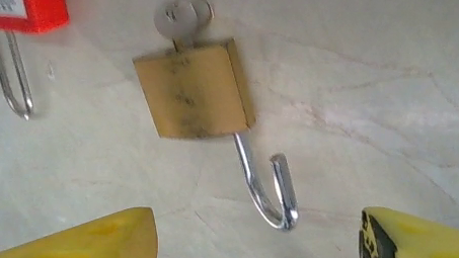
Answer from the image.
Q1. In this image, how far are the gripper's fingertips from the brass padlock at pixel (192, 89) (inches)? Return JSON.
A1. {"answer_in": 3.3}

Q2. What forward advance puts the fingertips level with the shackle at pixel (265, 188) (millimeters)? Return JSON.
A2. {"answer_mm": 82}

